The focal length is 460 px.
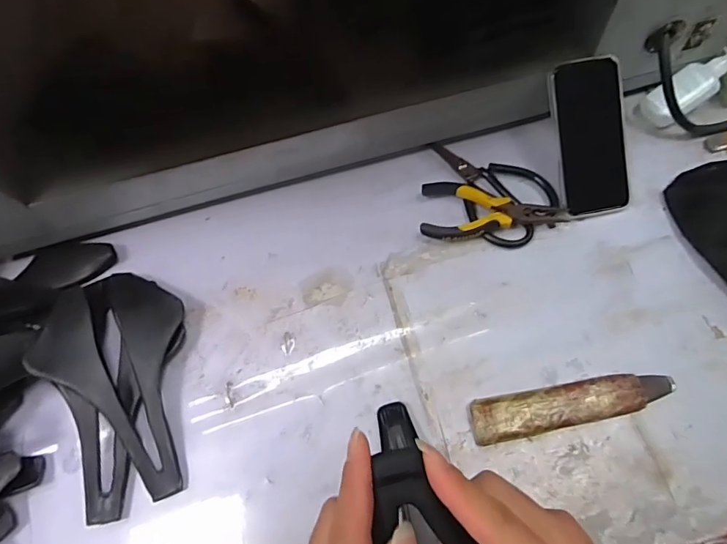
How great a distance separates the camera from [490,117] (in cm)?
53.6

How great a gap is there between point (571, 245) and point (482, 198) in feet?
0.37

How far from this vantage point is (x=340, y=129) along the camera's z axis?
0.51 metres

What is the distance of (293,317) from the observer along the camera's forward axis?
0.50 metres

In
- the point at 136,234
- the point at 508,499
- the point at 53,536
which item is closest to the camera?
the point at 508,499

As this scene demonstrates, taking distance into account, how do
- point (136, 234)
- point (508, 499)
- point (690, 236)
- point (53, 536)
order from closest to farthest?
1. point (508, 499)
2. point (53, 536)
3. point (690, 236)
4. point (136, 234)

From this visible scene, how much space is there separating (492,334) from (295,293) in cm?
21.5

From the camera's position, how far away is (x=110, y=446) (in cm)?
46.2

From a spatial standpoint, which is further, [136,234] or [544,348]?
[136,234]

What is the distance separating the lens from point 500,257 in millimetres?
506

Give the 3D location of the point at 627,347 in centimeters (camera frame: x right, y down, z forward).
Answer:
(26.6, 7.6, 45.5)

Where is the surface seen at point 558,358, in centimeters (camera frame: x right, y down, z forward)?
(19.5, 8.7, 45.6)

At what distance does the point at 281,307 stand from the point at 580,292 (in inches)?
12.61

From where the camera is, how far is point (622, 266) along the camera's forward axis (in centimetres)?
48.7

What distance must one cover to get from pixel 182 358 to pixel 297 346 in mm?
122

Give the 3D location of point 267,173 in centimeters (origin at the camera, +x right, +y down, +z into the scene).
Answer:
(-10.8, -11.1, 53.0)

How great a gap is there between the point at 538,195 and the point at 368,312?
24.1 centimetres

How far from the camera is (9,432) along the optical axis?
47.6cm

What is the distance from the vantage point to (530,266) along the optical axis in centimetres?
49.5

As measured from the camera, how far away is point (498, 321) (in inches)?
18.90

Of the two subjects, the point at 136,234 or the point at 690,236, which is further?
the point at 136,234

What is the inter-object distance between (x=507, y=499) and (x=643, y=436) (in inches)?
10.51

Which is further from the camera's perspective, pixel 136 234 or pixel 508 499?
pixel 136 234
